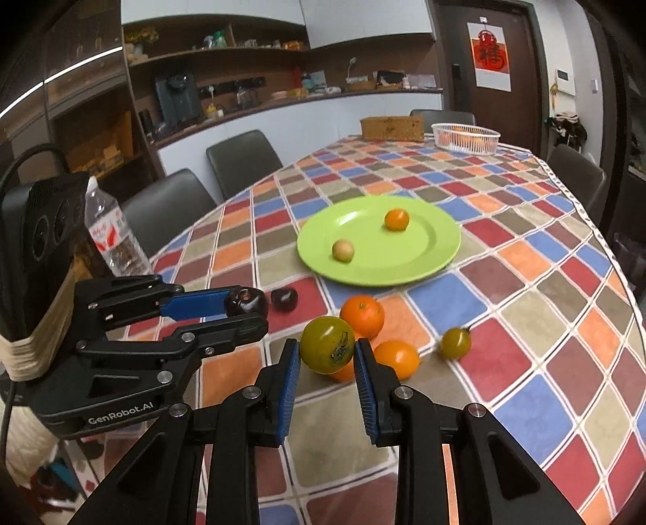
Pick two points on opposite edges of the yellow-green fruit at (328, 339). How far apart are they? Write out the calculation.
Real size ≈ 2.8 cm
Endpoints: (319, 372), (335, 317)
Size in pixels = sqrt((335 - 319)^2 + (372 - 317)^2) = 57 px
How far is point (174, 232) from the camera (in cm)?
77.1
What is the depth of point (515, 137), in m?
1.477
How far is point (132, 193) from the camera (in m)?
1.000
